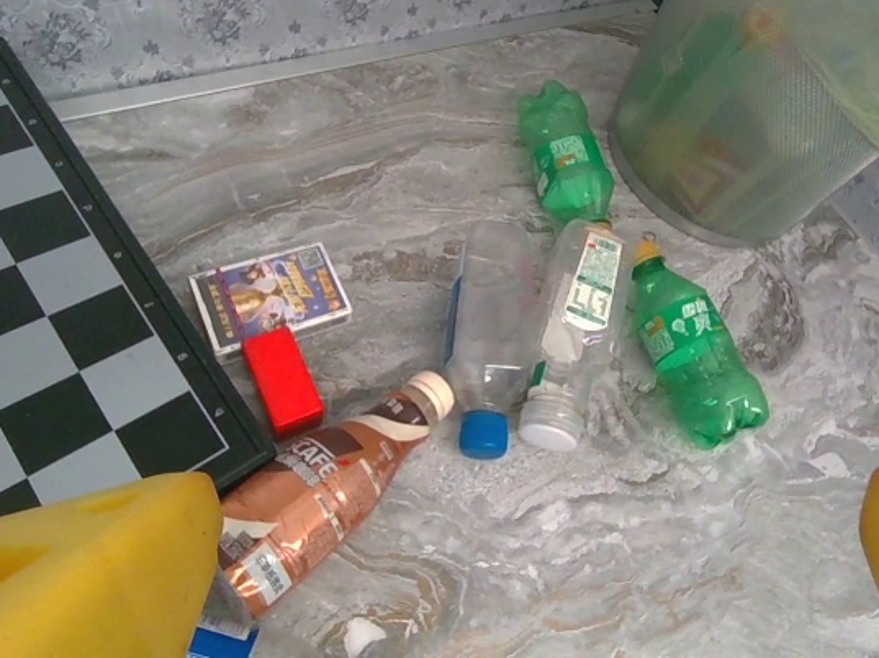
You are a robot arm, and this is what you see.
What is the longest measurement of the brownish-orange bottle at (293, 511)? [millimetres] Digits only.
157

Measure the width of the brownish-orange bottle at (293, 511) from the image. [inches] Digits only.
2.2

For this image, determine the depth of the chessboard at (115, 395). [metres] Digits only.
0.340

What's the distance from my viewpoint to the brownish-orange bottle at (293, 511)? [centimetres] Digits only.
31.8

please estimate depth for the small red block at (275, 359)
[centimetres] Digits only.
38.7

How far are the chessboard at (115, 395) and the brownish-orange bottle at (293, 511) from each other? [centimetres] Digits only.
11.9

